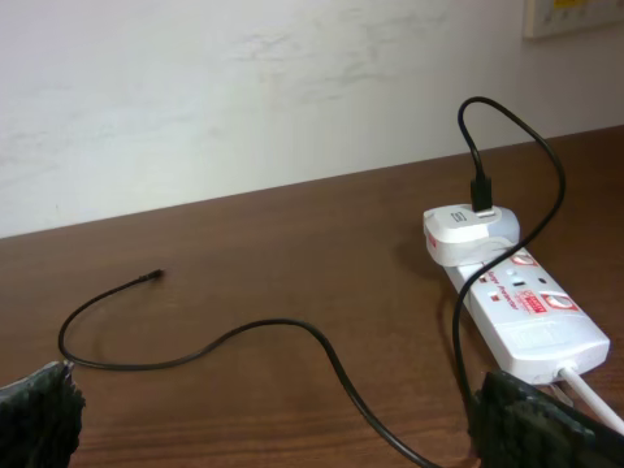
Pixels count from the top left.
> Could you estimate how far the spot at pixel 542,159 is from the camera? No need to be exact.
57 centimetres.
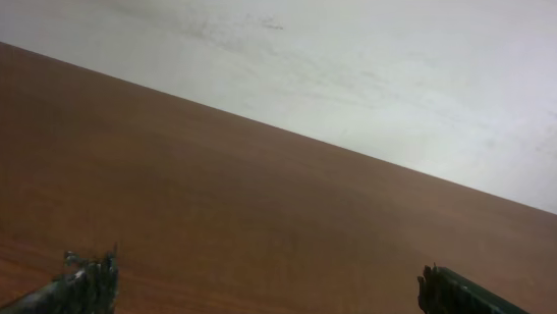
> Could you estimate how far the spot at pixel 421,87 is from the camera? No need to be exact.
58 centimetres.
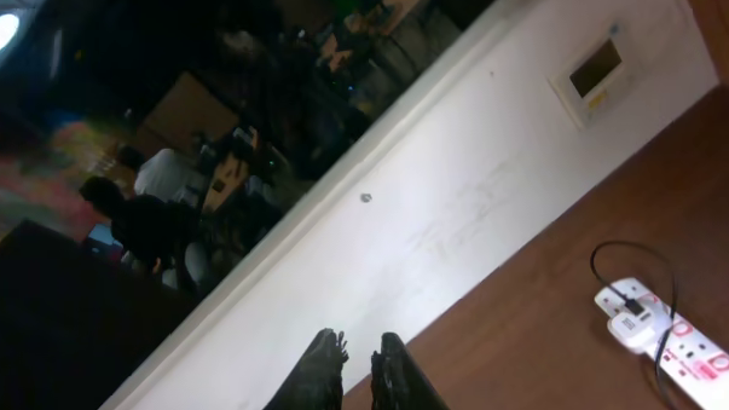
> Could you estimate how far the spot at pixel 559,294 is from the camera? No need to be exact.
68 centimetres.
